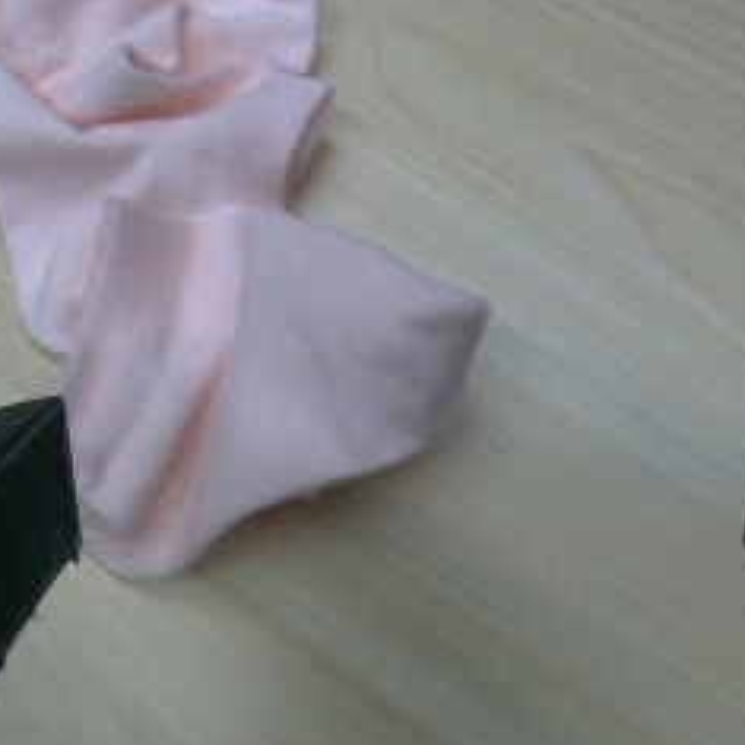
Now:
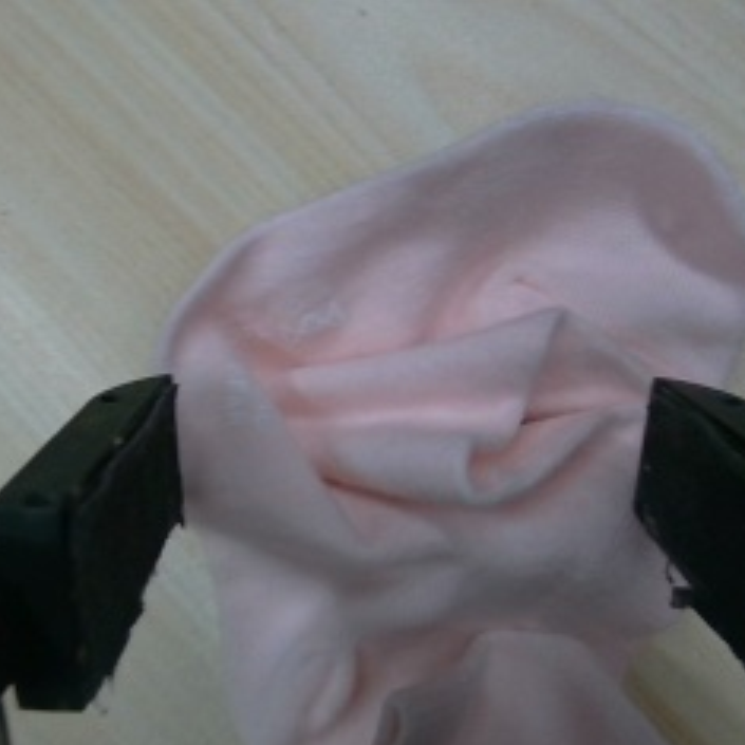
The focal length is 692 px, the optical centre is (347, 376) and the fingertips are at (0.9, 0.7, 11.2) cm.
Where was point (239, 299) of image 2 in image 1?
out of view
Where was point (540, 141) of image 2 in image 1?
out of view
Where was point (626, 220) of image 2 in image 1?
out of view
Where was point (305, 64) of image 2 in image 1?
out of view
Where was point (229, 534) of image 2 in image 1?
[3, 172]
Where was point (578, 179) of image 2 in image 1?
out of view
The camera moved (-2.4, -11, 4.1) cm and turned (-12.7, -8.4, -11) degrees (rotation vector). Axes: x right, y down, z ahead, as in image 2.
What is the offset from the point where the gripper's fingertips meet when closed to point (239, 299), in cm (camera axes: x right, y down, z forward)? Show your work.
Same point in image 1: out of view, so can't triangulate
Depth: about 11.0 cm
Right of the camera = (x - centre x) * depth / focal length = (239 - 347) * 11.0 / 692 = -1.7 cm
Down from the camera = (y - centre y) * depth / focal length = (299 - 376) * 11.0 / 692 = -1.2 cm
From the fingertips = (right, down, depth) - fingertips = (-1.7, -1.2, 11.0) - (0.9, 0.7, 11.2) = (-2.6, -1.9, -0.2) cm
Would closing now pinch that exact spot? no
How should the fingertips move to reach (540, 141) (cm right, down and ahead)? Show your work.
Same point in image 1: out of view, so can't triangulate
Depth: about 10.2 cm
Right of the camera = (x - centre x) * depth / focal length = (540 - 347) * 10.2 / 692 = 2.8 cm
Down from the camera = (y - centre y) * depth / focal length = (141 - 376) * 10.2 / 692 = -3.5 cm
From the fingertips = (right, down, depth) - fingertips = (2.8, -3.5, 10.2) - (0.9, 0.7, 11.2) = (1.9, -4.2, -1.0) cm
Would closing now pinch that exact spot? no
